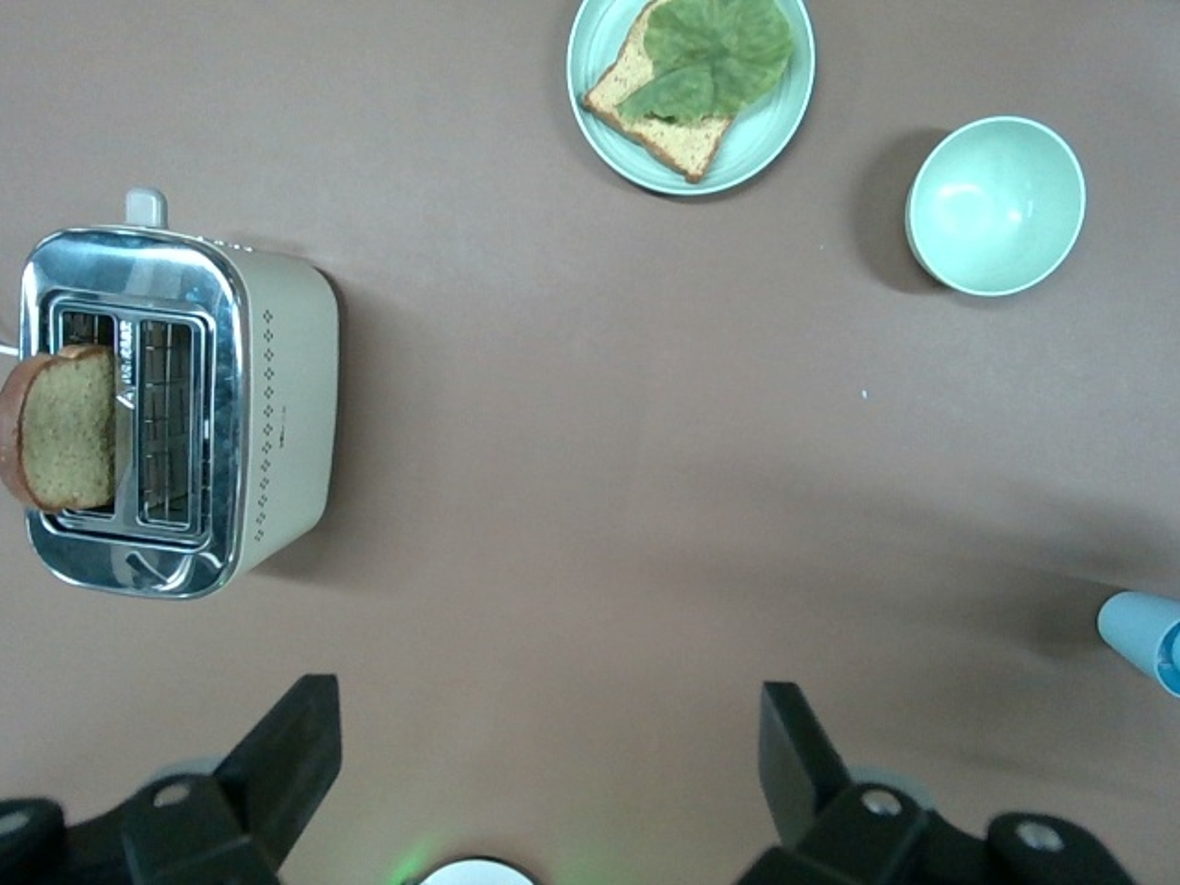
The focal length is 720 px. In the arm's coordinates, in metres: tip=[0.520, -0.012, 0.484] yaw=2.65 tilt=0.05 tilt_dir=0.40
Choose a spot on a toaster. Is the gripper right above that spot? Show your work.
Toaster: pixel (185, 432)
Going straight down, the gripper lands at: (601, 451)
Gap right in the image: about -0.279 m
Gap up in the image: about 0.039 m
Image right, in the arm's axes = (cos(yaw), sin(yaw)) = (cos(2.65), sin(2.65)) = (-0.882, 0.472)
Image up, in the arm's axes = (-sin(yaw), cos(yaw)) = (-0.472, -0.882)
Move = gap right * image right + gap up * image up = -0.279 * (-0.882, 0.472) + 0.039 * (-0.472, -0.882) = (0.228, -0.166) m
New position = tip + move = (0.520, -0.012) + (0.228, -0.166) = (0.748, -0.178) m
Length of the move = sqrt(0.228^2 + (-0.166)^2) = 0.282 m
Lined up (within 0.02 m)? 0.282 >= 0.02, so no
